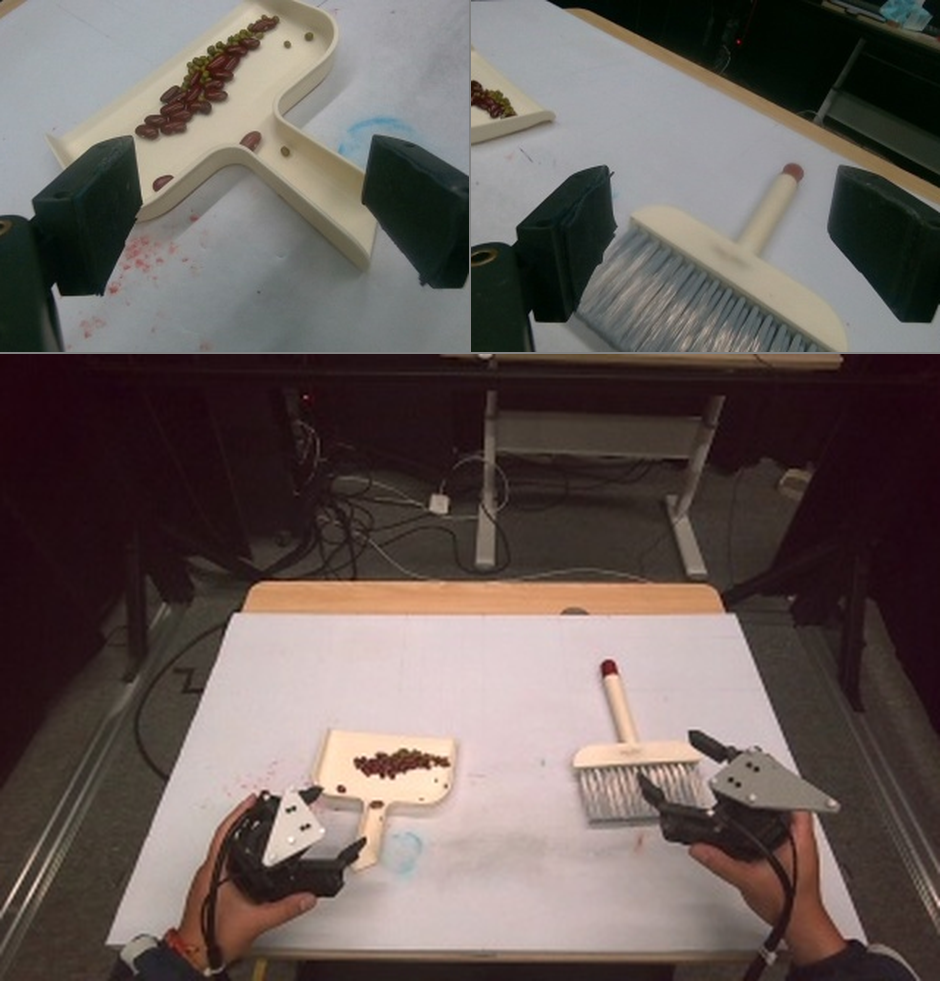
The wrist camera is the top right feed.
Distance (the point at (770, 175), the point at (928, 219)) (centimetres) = 27.8
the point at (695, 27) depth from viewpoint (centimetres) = 154.1
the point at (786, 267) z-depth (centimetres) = 25.6
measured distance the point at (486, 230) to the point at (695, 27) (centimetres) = 153.6
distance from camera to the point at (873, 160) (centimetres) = 47.4
